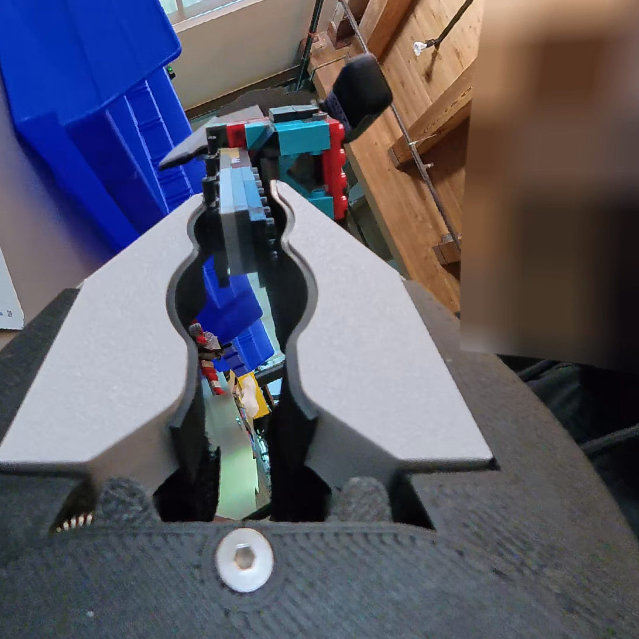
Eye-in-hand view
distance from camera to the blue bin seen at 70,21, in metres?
0.227 m, roughly.
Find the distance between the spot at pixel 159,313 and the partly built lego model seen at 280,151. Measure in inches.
approx 3.3 in
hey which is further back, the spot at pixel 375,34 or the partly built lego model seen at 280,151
the spot at pixel 375,34
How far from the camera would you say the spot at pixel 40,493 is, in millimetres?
Its depth is about 59 mm.
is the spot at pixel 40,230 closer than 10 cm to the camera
No.
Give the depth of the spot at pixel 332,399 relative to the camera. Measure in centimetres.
Roughly 7.6 cm from the viewpoint.
